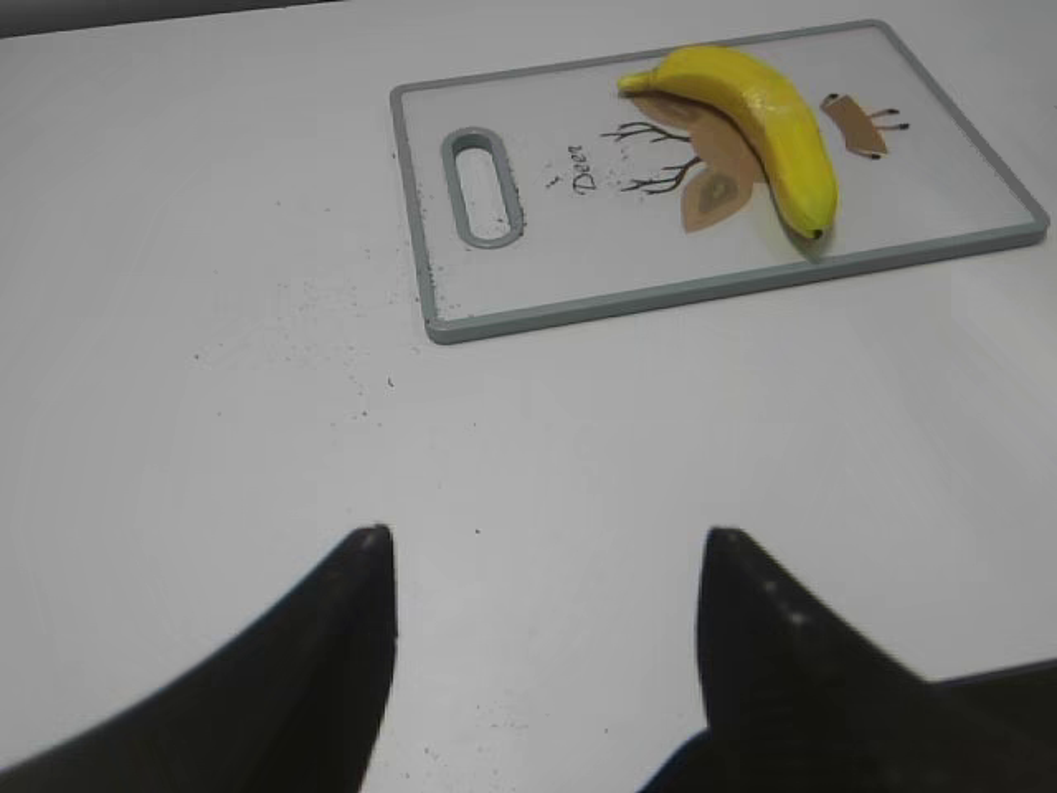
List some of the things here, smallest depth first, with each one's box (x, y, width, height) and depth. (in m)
1. white cutting board: [393, 21, 654, 319], 0.469 m
2. yellow banana: [618, 46, 219, 194], 0.482 m

